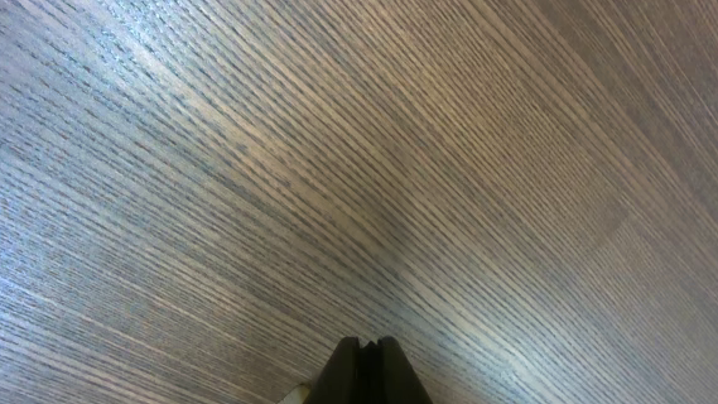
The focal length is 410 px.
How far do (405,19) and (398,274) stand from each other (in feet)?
0.312

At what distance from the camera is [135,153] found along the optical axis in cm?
13.0

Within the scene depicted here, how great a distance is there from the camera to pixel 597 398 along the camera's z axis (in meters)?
0.211

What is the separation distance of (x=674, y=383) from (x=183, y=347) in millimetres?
266

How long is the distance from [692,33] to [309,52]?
178 mm

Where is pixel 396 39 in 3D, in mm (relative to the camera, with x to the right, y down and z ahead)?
(14, -58, 146)

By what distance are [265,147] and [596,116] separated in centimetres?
14.2

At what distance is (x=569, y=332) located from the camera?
19.6 centimetres

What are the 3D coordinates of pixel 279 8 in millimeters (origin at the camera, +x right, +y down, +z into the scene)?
(-25, -62, 134)

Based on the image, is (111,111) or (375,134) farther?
(375,134)

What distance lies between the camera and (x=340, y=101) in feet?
0.474

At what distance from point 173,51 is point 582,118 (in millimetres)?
161

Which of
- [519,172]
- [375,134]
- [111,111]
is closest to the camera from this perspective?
[111,111]

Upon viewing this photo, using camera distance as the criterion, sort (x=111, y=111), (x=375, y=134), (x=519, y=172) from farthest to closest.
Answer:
(x=519, y=172) > (x=375, y=134) > (x=111, y=111)

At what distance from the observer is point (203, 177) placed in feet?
0.448

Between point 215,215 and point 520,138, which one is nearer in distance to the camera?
point 215,215

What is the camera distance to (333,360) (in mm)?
79

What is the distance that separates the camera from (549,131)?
0.562 feet

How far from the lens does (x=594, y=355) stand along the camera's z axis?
0.669 feet

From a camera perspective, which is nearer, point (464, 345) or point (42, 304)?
point (42, 304)

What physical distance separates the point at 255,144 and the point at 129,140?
38mm

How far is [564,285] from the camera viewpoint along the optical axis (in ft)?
0.621

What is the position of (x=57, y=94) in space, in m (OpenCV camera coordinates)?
(-0.087, -0.031, 0.122)
